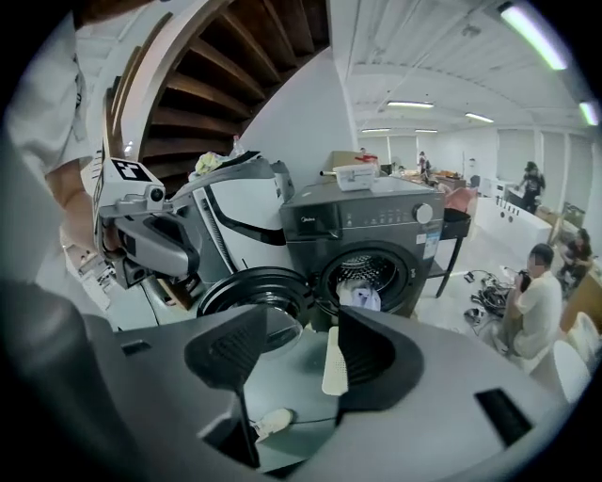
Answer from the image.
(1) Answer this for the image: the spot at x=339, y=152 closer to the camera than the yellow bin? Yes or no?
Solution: I can't spot any yellow bin.
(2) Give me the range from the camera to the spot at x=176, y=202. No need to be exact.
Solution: 61 cm.
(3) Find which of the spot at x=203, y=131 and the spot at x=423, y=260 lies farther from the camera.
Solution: The spot at x=203, y=131.
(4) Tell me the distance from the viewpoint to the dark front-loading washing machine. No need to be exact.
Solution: 44 cm.
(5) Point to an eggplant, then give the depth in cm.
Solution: I can't find the eggplant in this picture.
